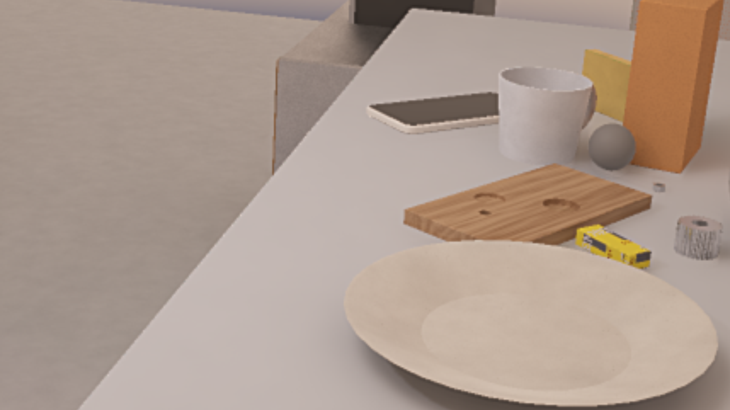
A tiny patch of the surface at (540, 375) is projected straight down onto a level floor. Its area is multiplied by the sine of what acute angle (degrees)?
Roughly 90°.
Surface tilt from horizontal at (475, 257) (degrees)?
Roughly 23°.
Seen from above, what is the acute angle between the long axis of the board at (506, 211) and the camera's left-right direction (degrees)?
Roughly 45°.
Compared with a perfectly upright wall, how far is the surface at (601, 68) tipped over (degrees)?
Roughly 0°.
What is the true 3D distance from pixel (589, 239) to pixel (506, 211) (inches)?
Roughly 2.6 inches.
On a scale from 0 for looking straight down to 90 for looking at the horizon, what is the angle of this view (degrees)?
Roughly 70°.
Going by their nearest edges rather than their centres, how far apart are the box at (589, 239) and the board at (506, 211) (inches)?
Roughly 0.3 inches.
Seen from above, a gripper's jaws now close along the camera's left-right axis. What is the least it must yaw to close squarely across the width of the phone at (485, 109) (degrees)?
Roughly 57°.
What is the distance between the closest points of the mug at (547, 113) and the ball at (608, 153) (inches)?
Roughly 0.4 inches.
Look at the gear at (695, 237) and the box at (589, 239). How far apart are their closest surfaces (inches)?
Roughly 1.5 inches.
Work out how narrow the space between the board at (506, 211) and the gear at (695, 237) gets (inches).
Roughly 2.1 inches.
